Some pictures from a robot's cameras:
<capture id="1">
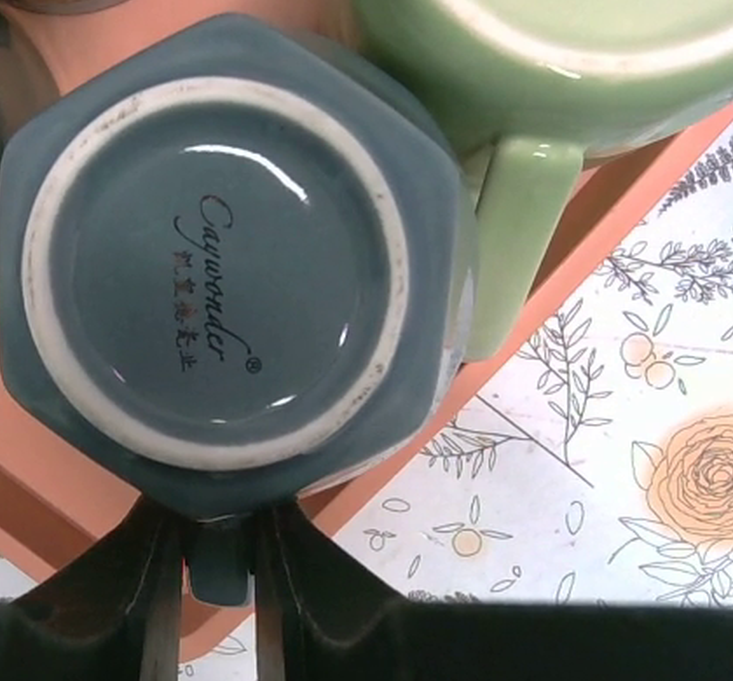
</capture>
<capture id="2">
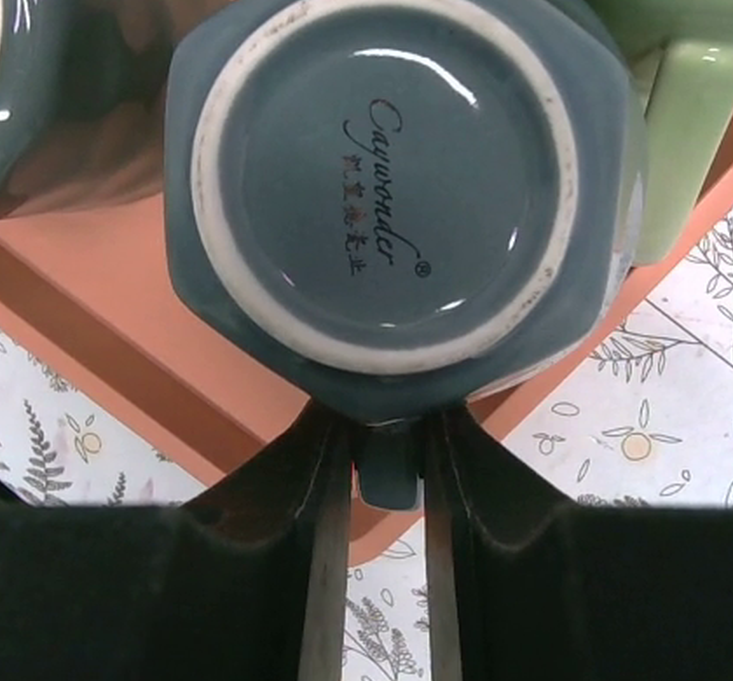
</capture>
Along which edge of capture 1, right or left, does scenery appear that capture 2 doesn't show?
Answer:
right
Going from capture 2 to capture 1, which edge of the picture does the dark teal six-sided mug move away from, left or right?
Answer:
right
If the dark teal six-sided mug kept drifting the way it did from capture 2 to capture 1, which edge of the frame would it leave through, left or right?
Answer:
left
